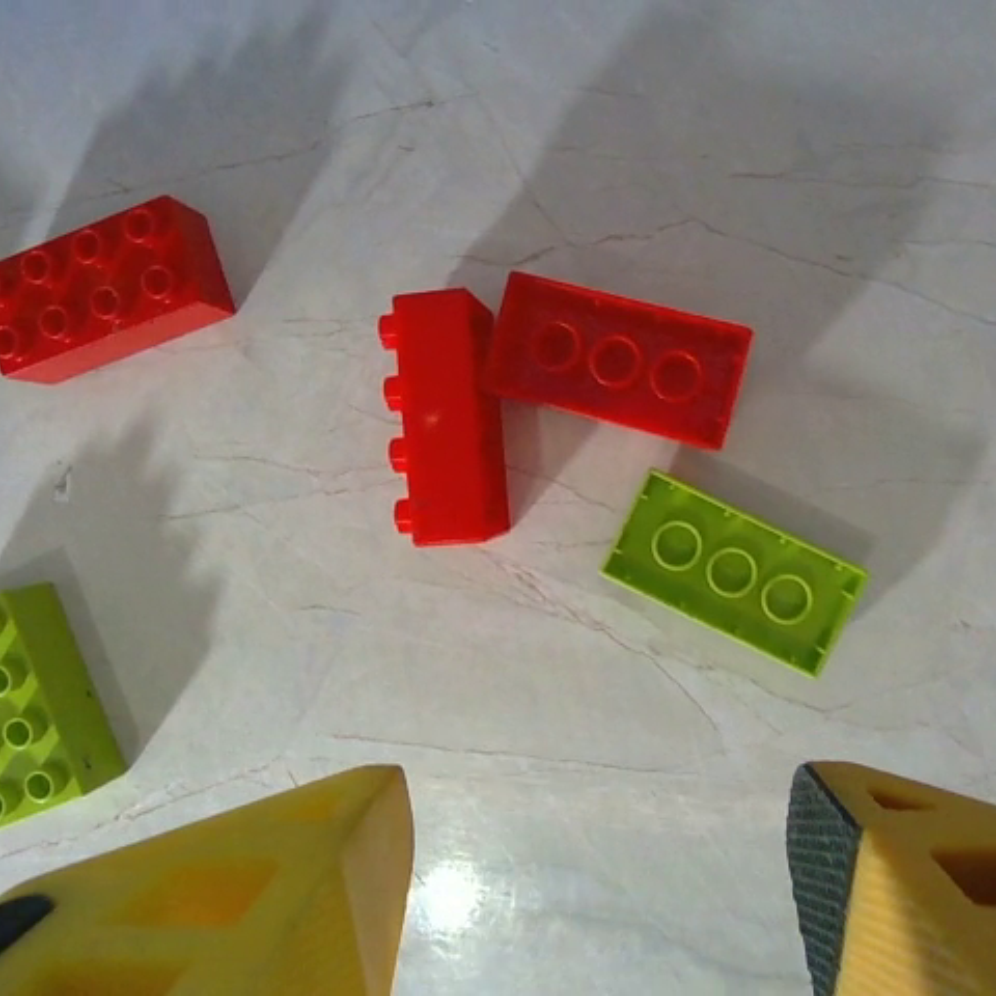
<question>How long does the green brick at pixel 696,555 measure from end to end? No need to be exact.</question>
<answer>about 0.06 meters</answer>
<question>Tell me how wide the green brick at pixel 696,555 is. No need to be exact.</question>
<answer>about 0.03 meters</answer>
<question>Where along the depth axis is the green brick at pixel 696,555, counting from the camera? No need to be exact.</question>
<answer>about 0.22 meters</answer>
